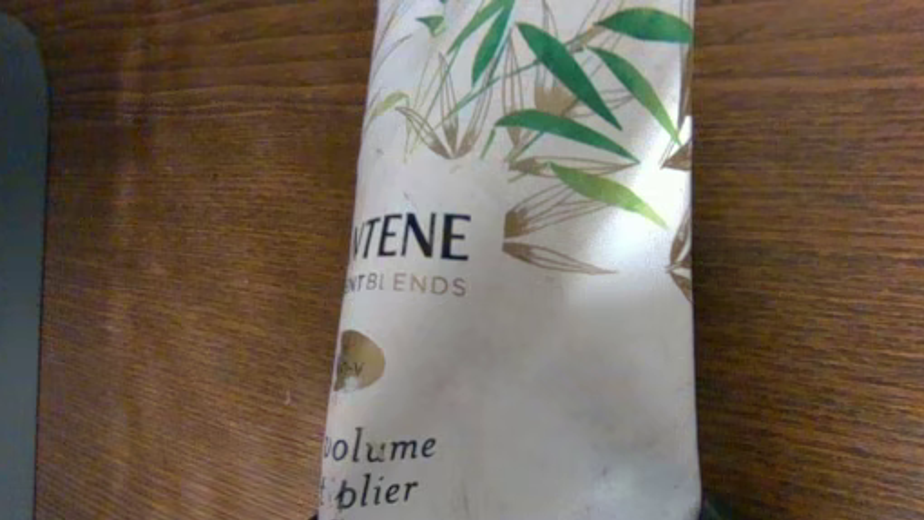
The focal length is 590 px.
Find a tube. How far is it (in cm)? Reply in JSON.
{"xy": [513, 327], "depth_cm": 7.9}
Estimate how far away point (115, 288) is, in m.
0.186
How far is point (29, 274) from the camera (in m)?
0.202
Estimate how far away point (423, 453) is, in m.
0.076
